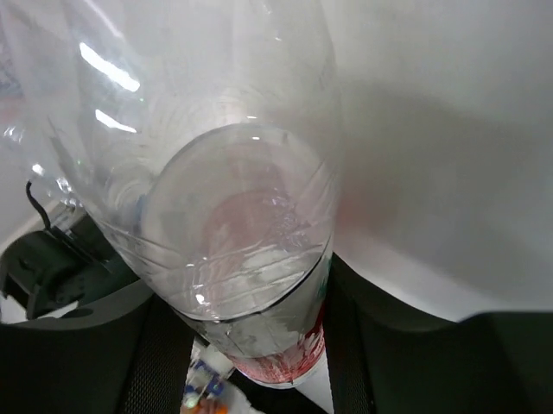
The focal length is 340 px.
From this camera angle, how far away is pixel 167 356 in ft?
0.313

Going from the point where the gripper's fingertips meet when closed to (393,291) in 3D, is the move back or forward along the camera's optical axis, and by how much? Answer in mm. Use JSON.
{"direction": "forward", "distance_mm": 39}

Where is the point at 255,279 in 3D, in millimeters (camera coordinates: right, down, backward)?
(-6, 19, -95)

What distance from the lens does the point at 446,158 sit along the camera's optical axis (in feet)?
0.348

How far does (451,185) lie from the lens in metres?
0.112

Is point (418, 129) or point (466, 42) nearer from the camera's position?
point (466, 42)

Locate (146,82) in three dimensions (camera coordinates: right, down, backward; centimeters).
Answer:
(-7.0, -7.0, -18.1)

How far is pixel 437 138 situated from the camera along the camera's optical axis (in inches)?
4.04

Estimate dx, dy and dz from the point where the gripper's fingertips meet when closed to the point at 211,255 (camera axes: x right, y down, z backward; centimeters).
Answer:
(-1.3, -0.4, 4.9)

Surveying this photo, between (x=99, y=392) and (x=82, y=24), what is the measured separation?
7.58 inches

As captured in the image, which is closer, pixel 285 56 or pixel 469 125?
pixel 469 125

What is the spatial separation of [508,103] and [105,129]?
23.3cm

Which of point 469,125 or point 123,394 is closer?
point 123,394

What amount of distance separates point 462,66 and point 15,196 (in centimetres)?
78.4

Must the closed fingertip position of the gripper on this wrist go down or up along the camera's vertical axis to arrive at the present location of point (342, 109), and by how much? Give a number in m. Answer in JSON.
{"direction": "up", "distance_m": 0.052}

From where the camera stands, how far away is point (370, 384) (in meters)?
0.066

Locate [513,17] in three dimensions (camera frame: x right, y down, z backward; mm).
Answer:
(50, -41, -71)

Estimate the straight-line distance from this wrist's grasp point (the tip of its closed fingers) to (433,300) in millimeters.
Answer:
93

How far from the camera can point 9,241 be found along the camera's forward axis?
656 mm

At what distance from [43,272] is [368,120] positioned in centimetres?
37.7

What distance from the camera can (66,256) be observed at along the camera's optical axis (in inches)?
14.45

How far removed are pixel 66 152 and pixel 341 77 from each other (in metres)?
0.234

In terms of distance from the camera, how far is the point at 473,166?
102 mm

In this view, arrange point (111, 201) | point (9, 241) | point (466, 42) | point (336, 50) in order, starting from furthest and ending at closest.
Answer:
point (9, 241)
point (111, 201)
point (336, 50)
point (466, 42)

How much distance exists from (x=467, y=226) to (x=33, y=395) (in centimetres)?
12.9

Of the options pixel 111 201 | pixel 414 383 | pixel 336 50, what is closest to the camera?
pixel 414 383

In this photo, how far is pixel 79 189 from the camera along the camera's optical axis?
267 millimetres
